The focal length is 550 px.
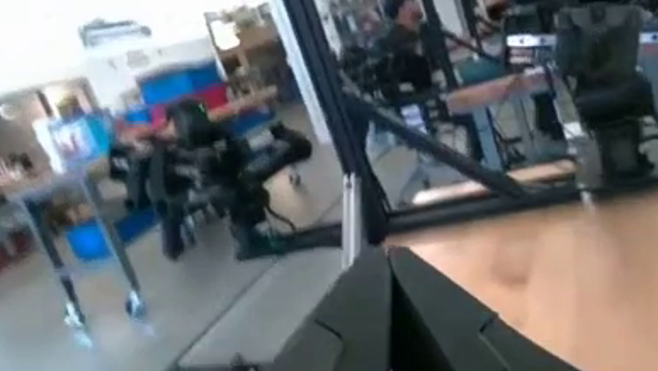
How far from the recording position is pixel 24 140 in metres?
4.928

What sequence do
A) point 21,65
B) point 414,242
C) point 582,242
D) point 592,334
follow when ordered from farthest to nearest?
point 21,65, point 414,242, point 582,242, point 592,334

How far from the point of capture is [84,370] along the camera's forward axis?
2.892 m

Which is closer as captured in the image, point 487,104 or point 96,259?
point 487,104

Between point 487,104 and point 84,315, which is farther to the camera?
point 84,315

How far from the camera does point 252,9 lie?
516.9 cm

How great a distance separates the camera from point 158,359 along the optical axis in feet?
8.881

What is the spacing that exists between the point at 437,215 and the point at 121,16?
483.9 cm

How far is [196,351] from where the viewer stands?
8.759ft

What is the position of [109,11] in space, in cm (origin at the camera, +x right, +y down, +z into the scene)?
(-195.8, -156.1, 489.6)

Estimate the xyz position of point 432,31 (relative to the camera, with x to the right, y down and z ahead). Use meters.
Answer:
(0.426, -0.631, 2.225)

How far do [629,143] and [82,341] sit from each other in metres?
3.361

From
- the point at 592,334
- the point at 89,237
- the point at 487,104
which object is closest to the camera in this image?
the point at 592,334

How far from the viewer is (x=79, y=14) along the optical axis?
485.2cm

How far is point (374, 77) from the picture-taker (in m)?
2.180

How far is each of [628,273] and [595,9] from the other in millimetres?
261

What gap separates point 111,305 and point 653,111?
3.746 metres

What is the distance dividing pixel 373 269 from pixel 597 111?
677 mm

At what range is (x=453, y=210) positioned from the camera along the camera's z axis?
811 mm

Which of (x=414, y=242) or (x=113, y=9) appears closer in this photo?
(x=414, y=242)

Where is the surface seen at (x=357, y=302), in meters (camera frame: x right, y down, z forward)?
(0.004, 0.017, 0.079)

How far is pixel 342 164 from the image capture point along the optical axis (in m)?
0.843

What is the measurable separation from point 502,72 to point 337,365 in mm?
2155
